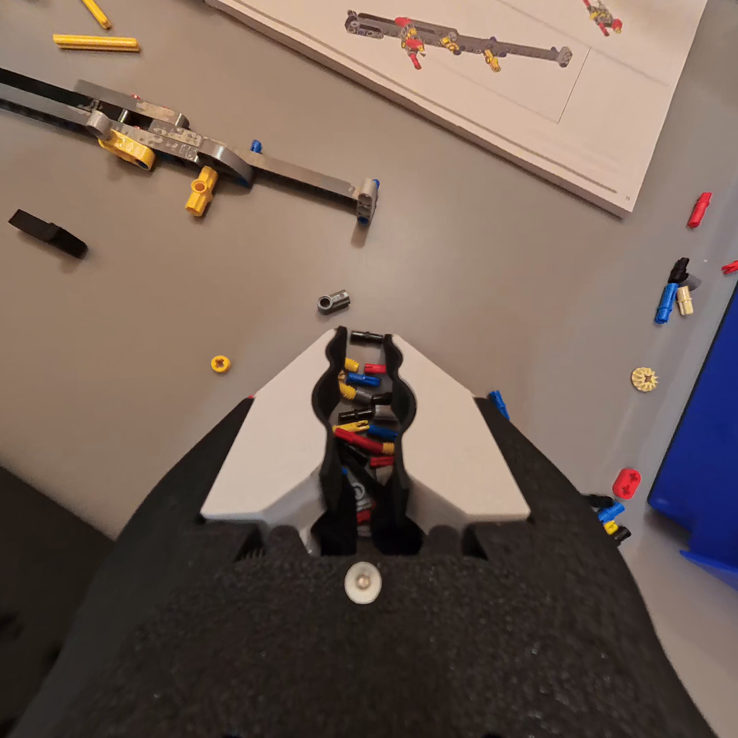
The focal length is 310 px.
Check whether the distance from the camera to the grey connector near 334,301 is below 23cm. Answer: yes
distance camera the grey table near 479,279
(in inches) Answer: The depth is 6.5in.
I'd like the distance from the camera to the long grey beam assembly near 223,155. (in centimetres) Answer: Estimated at 14.7cm.
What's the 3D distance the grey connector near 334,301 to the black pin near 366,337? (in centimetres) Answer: I get 2.3cm.
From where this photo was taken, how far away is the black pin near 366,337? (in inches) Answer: That's 5.9in.
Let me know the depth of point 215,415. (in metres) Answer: I'd say 0.142m.
